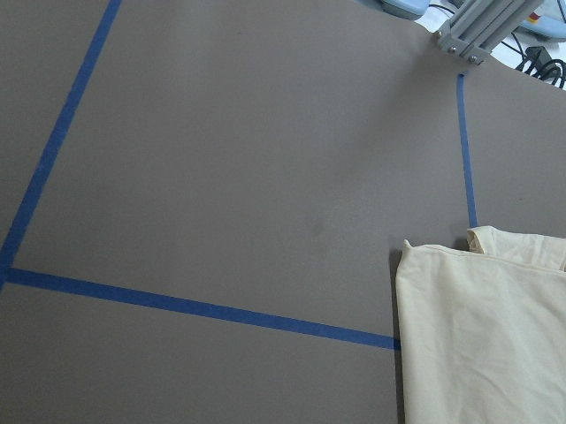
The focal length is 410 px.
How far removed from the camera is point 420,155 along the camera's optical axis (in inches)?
17.50

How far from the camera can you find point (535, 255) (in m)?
0.435

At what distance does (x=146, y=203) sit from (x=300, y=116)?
17.5cm

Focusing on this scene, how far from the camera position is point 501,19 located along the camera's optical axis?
482mm

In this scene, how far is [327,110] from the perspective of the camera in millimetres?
424

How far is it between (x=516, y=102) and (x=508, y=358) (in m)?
0.343

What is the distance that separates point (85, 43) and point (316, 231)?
262mm

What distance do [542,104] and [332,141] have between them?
0.347 m

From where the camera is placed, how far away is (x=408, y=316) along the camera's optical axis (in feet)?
1.180

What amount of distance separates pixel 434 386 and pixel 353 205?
0.170 m

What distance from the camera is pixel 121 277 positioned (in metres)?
0.297

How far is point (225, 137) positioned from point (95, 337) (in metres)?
0.195

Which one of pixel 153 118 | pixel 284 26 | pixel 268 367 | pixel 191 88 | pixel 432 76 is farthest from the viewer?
pixel 432 76

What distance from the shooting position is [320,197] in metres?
0.381

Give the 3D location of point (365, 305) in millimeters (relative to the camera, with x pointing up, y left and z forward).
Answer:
(-78, -71, 355)

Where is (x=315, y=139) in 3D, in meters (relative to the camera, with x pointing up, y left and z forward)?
(0.074, -0.031, 0.404)

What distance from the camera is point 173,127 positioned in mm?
357

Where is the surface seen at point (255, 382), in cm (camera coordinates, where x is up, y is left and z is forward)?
(-12.3, 2.1, 30.1)

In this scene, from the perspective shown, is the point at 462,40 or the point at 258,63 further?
the point at 462,40

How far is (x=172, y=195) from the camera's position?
33.3cm

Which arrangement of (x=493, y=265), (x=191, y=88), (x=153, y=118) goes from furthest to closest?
(x=493, y=265), (x=191, y=88), (x=153, y=118)

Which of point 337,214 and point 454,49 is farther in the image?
point 454,49

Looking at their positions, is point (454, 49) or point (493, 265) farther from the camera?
point (454, 49)
